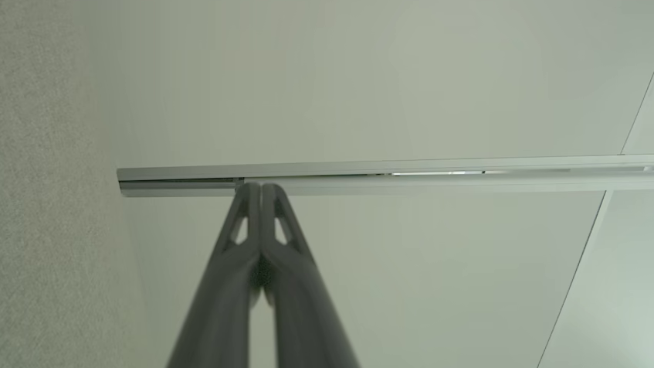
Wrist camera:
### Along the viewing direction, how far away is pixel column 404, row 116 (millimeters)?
701 millimeters.

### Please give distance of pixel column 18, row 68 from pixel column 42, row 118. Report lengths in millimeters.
39 millimeters.

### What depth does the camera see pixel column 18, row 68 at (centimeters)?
21.5 centimeters.

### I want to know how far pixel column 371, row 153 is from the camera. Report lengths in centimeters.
73.1 centimeters.

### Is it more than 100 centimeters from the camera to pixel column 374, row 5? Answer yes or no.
No.

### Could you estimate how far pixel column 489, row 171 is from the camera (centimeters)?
77.5 centimeters.

